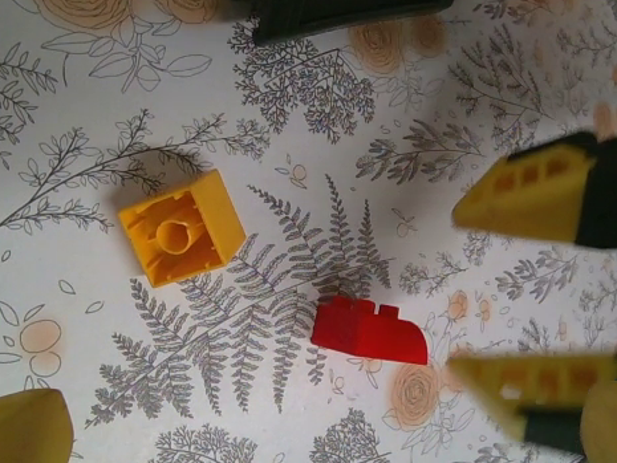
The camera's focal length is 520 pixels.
<question>camera-to-loose red lego at pixel [369, 330] minus camera-to-spot at pixel [60, 405]?</question>
<answer>The additional distance from the camera to the loose red lego at pixel [369, 330], beyond the spot at pixel [60, 405], is 0.133 meters.</answer>
<question>I need to know which of the spot at pixel [197, 193] and the spot at pixel [607, 243] is farther from the camera.</question>
<answer>Of the pair the spot at pixel [197, 193] and the spot at pixel [607, 243], the one farther out is the spot at pixel [607, 243].</answer>
<question>What distance separates the spot at pixel [276, 272] from the camera?</question>
<answer>The estimated depth of the spot at pixel [276, 272] from the camera is 0.235 meters.</answer>
<question>Camera-to-spot at pixel [203, 155] range?</question>
<answer>The camera is separated from the spot at pixel [203, 155] by 0.215 meters.</answer>
<question>Checking: how far is the spot at pixel [506, 309] from my camera right now?</question>
<answer>From the viewpoint of this photo, the spot at pixel [506, 309] is 0.340 meters away.</answer>
<question>Roughly how far is the spot at pixel [506, 309] from the loose red lego at pixel [369, 330] in the actual scene?</question>
<answer>From the spot at pixel [506, 309] to the loose red lego at pixel [369, 330] it is 0.154 meters.</answer>
<question>Estimate the camera's range to the spot at pixel [369, 433].</question>
<answer>The spot at pixel [369, 433] has a depth from the camera of 0.268 meters.</answer>
